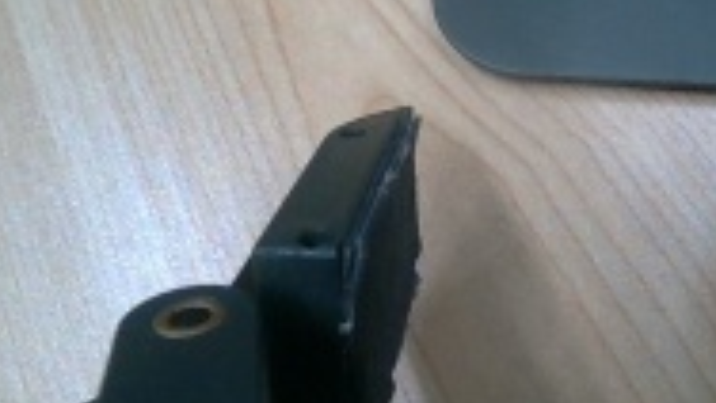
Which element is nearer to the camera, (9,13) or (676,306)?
(676,306)

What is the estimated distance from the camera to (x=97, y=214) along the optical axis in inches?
5.17

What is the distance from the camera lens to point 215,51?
0.138m

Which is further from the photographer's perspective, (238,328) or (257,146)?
(257,146)

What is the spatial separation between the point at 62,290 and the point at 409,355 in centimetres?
5.1

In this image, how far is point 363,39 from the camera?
13.2cm

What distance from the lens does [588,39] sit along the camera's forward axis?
122 millimetres

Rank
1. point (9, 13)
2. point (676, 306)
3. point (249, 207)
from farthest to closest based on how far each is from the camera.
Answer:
point (9, 13) > point (249, 207) > point (676, 306)

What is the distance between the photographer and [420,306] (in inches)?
4.47

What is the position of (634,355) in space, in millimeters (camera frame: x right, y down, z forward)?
(36, 20, 104)

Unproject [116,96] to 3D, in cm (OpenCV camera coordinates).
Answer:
(-3.7, -1.7, 13.9)

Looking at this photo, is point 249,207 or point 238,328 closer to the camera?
point 238,328

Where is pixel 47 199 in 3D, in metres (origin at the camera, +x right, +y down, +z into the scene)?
(-0.045, -0.001, 0.135)

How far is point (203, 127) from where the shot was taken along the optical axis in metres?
0.133

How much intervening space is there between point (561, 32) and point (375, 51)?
0.097 feet

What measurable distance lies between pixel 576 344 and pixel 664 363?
0.011 metres

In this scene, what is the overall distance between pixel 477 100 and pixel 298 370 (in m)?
0.062

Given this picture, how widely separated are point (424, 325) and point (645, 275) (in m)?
0.030

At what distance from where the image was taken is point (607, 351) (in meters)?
0.105

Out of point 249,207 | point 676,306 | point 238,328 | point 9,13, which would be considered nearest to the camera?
point 238,328

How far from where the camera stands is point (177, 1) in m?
0.144

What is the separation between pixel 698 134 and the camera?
113 millimetres
